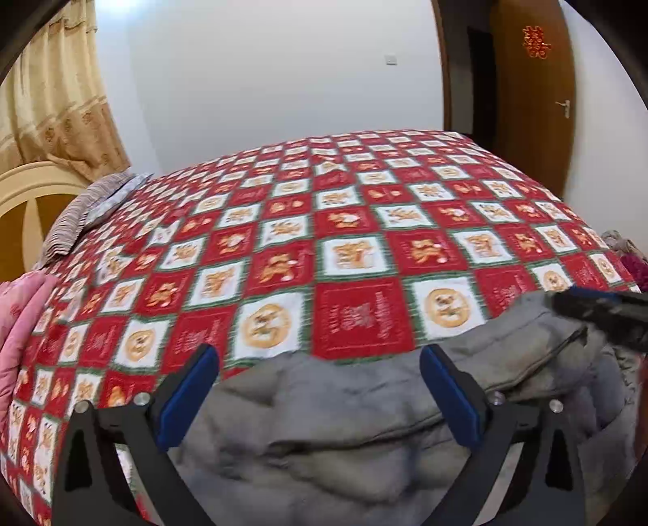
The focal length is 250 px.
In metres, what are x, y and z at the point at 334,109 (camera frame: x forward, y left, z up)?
(1.537, -0.131, 1.222)

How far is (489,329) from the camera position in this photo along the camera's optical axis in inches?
6.70

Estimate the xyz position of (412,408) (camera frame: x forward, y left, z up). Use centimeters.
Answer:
(13.1, -6.0, -8.4)

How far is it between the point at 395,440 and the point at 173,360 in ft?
0.807

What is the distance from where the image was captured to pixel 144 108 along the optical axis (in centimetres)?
130.2

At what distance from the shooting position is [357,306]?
251mm

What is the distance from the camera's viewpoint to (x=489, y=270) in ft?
0.852

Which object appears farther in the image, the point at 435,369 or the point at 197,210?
the point at 197,210

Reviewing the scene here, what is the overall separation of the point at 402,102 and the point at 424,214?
1.726 metres

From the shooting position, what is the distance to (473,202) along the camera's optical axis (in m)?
0.388

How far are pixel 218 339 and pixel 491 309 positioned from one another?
30.3cm

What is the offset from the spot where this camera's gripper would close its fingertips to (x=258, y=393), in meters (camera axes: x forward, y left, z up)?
(0.035, 0.043, -0.053)

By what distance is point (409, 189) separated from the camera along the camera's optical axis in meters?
0.453

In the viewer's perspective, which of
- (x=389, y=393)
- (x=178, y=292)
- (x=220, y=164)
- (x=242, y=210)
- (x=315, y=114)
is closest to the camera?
(x=389, y=393)

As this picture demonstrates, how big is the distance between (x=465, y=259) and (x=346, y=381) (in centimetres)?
23.1

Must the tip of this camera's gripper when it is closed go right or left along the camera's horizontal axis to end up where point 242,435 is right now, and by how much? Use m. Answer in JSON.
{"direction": "left", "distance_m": 0.051}

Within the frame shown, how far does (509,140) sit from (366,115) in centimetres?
150.4

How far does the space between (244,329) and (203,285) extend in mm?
126

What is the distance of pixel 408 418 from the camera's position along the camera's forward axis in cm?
12.6

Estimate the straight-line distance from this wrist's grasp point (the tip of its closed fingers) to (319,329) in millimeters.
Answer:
107

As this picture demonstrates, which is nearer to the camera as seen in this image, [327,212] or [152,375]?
[152,375]

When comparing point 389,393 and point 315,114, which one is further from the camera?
point 315,114

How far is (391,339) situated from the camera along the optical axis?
217 mm

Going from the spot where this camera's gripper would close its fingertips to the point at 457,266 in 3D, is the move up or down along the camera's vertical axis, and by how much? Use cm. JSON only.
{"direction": "up", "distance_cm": 4.6}

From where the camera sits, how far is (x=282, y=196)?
1.643 ft

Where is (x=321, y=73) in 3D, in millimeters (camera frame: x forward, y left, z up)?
(1348, -32, 1445)

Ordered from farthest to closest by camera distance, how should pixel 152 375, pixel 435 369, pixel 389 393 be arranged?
pixel 152 375
pixel 389 393
pixel 435 369
